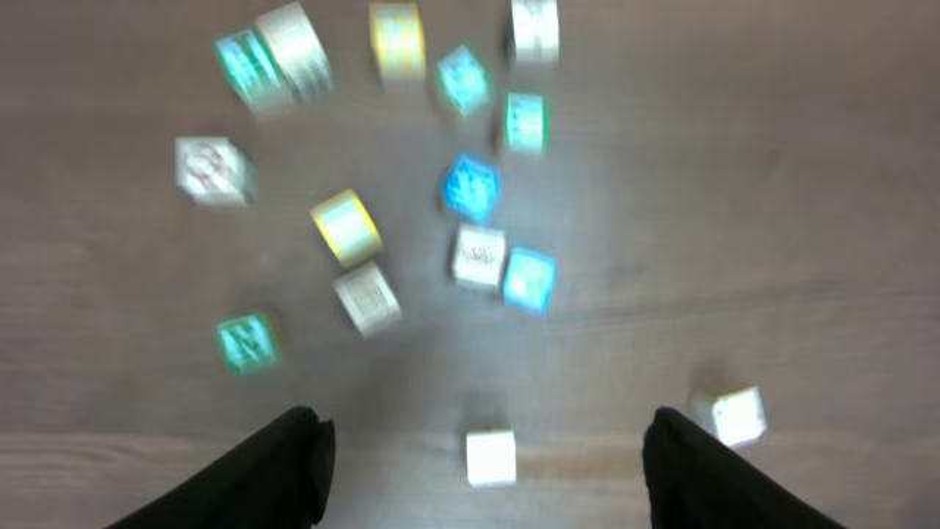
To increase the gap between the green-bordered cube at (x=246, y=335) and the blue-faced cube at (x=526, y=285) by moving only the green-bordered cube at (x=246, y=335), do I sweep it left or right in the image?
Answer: left
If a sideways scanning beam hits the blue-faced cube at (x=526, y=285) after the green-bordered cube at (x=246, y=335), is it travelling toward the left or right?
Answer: right
